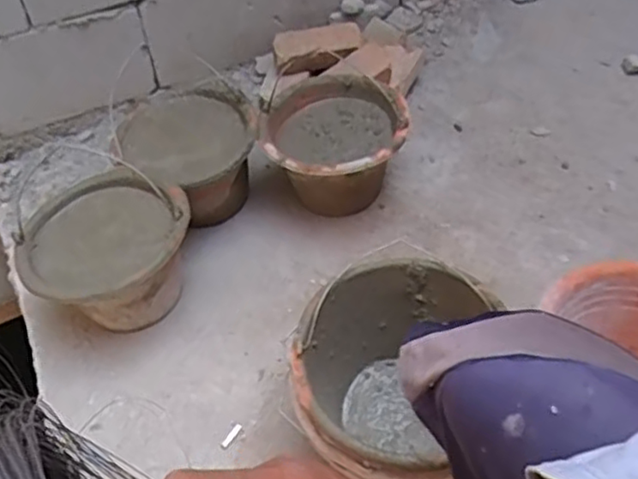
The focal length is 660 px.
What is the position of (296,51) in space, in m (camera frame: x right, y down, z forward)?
(-0.047, -0.389, 1.364)

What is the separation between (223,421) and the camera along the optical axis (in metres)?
0.914

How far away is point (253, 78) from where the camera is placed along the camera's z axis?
1.463m

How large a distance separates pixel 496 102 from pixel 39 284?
0.948m

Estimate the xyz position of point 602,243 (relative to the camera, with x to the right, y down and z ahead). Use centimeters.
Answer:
(46.8, 0.6, 108.8)

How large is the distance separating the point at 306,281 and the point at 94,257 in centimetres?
32.9

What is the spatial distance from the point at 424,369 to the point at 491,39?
49.39 inches

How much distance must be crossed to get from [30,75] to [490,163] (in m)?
0.892

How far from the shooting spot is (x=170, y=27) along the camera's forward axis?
1.338 meters

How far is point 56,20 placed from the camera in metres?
1.224

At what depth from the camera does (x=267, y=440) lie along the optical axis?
88.5 centimetres

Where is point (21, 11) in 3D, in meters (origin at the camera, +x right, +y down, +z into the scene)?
(-0.535, -0.410, 1.188)

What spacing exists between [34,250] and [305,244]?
1.424 ft

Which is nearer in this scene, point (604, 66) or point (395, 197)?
point (395, 197)

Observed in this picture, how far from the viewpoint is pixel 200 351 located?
993 mm

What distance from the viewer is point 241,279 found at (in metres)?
1.093

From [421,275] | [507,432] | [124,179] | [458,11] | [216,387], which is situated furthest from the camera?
[458,11]

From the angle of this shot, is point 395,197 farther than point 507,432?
Yes

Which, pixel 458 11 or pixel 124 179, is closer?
pixel 124 179

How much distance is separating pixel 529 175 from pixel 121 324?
29.96 inches

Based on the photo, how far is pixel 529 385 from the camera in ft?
1.250

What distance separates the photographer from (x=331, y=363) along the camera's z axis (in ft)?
2.798

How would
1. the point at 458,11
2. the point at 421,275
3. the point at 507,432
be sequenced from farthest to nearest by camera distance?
the point at 458,11
the point at 421,275
the point at 507,432
